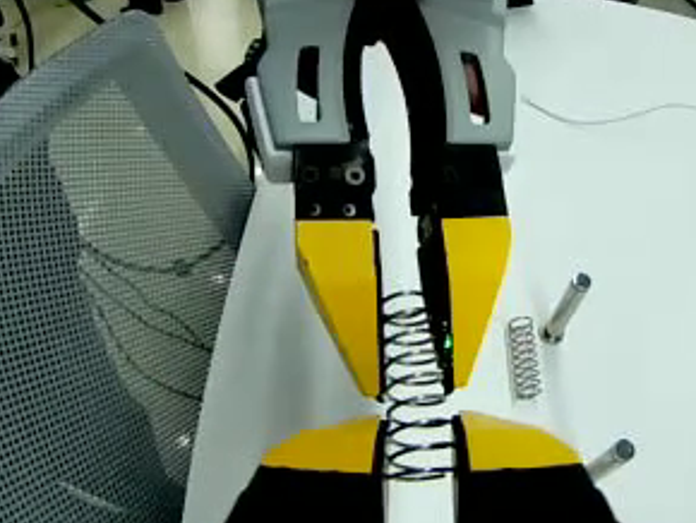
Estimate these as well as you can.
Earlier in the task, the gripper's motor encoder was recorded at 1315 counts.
[request] how much further back is the surface at (x=78, y=176) compared to the surface at (x=279, y=75)
Round it.
[reply] Around 12 cm.
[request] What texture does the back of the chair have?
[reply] The chair back has a fine mesh texture with many small holes.
[request] Measure the surface at (x=358, y=346) to the metal pins near (x=565, y=303), straight line. Round it.
[reply] Around 18 cm.
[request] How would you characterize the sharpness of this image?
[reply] Somewhat soft and low-resolution
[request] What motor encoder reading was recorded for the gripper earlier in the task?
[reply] 1315 counts
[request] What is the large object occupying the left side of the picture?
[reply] A grey mesh-backed chair
[request] Please tell me the depth of the metal pins near (x=565, y=303) as seen from the camera. Round it.
[reply] Around 27 cm.
[request] Estimate how far from the lens the surface at (x=452, y=219) is. Round it.
[reply] Around 14 cm.
